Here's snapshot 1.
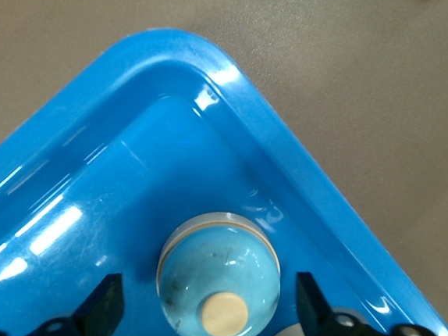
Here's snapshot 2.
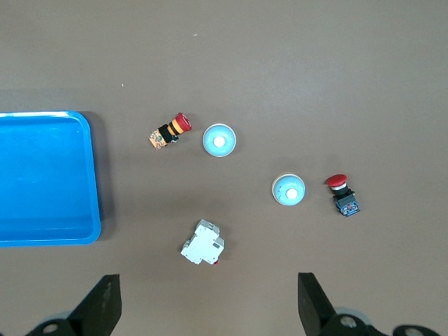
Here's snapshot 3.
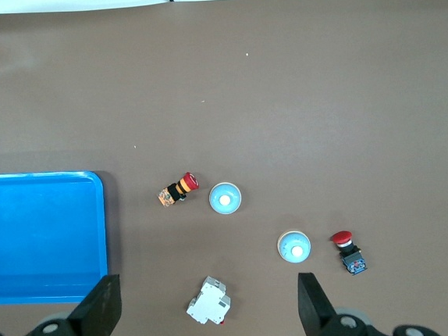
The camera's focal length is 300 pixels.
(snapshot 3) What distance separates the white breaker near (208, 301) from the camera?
approximately 58.3 centimetres
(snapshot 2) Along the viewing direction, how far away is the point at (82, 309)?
approximately 11.7 centimetres
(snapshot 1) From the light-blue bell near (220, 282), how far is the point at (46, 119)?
approximately 9.6 centimetres
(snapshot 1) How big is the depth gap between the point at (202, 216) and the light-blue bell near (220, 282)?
approximately 2.9 centimetres
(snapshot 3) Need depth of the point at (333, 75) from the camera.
approximately 59.2 centimetres
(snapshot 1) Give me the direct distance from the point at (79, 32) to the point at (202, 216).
approximately 10.9 centimetres
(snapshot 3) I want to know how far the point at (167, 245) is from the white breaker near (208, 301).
approximately 13.7 centimetres
